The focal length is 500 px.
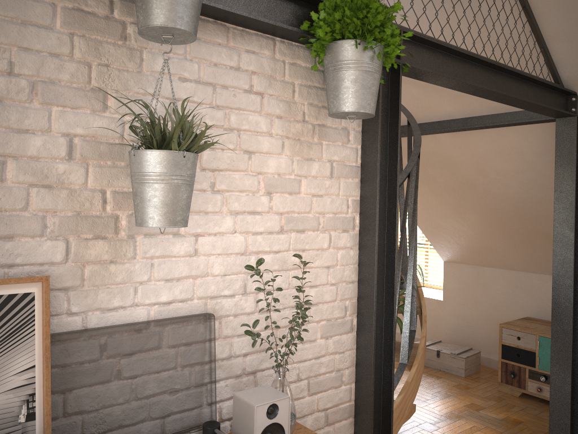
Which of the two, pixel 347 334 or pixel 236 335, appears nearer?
pixel 236 335

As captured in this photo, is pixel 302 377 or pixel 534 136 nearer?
pixel 302 377

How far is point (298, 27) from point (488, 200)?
336 cm

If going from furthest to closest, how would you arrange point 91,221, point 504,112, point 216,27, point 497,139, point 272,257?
1. point 497,139
2. point 504,112
3. point 272,257
4. point 216,27
5. point 91,221

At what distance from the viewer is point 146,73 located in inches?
60.2

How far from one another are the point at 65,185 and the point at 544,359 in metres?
4.45

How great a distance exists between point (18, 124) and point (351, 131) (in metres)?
1.24

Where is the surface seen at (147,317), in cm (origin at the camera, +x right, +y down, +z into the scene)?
(-43, 37, 154)

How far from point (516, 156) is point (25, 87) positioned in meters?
3.64

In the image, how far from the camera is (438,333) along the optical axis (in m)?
5.97

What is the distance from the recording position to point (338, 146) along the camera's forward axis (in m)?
2.04

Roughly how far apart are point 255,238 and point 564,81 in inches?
99.7

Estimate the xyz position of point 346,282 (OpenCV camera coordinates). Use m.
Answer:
(0.24, 0.36, 2.07)

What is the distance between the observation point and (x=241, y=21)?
5.51 feet

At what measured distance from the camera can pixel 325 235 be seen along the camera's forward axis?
6.56 ft

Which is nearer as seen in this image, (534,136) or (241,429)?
(241,429)

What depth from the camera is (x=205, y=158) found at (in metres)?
1.66

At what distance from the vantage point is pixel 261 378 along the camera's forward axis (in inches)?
71.1

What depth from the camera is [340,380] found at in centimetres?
206

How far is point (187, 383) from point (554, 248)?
273 cm

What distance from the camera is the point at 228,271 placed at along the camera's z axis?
1.72m

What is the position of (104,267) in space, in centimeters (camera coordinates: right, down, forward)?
(-54, 21, 145)

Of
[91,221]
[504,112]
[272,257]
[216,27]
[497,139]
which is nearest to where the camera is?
[91,221]
